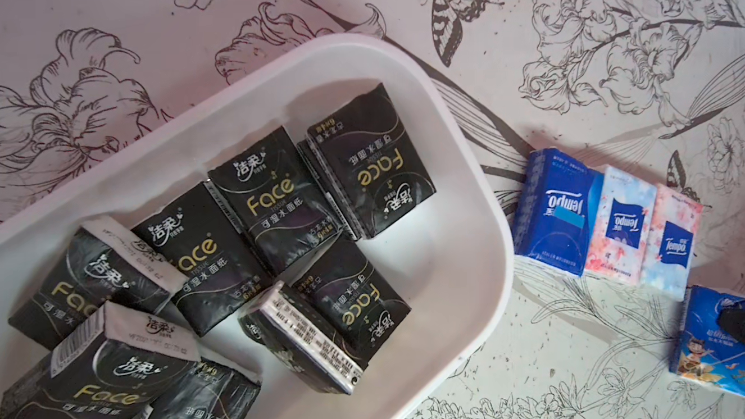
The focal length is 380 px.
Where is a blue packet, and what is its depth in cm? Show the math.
Location: (561, 192)
Edges: (545, 263), (569, 156)
Apparent span = √((569 - 545)² + (263 - 156)²) = 110 px
Actual span ≈ 7.0 cm
Depth = focal length · actual span / apparent span = 380 · 7.0 / 110 = 24.2 cm
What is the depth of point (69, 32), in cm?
19.7
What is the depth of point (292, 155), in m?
0.21
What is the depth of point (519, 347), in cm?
28.2
